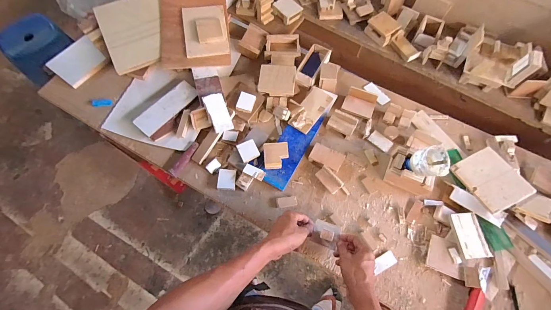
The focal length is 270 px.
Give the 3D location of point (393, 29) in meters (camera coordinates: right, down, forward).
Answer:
(0.348, -0.370, 0.784)

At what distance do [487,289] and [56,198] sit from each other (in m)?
1.84

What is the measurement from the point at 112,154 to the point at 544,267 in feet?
5.91

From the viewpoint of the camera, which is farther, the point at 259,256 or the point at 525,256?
the point at 525,256

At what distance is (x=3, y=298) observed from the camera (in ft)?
3.99

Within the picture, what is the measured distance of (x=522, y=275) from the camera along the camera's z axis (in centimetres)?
59.4

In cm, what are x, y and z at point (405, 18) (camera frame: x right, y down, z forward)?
(38.3, -40.1, 78.5)

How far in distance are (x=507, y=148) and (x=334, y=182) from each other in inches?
17.65

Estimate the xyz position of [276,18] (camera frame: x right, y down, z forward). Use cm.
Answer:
(0.4, -43.7, 85.4)

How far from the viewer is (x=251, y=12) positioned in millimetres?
861

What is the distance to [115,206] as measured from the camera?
4.693 ft

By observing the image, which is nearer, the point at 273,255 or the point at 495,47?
the point at 273,255

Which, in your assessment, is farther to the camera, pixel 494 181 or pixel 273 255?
pixel 494 181

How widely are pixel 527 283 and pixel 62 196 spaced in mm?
1899

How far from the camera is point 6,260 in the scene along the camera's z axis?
4.169ft

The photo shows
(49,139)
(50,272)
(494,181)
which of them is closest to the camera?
(494,181)

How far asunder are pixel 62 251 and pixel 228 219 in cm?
81.6

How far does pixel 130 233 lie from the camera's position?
1373 mm

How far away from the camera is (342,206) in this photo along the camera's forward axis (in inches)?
26.26

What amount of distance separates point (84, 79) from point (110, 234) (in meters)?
0.89

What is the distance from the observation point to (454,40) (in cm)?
80.0

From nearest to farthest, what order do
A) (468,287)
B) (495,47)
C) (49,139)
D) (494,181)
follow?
(468,287) → (494,181) → (495,47) → (49,139)

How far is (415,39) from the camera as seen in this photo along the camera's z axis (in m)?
0.80
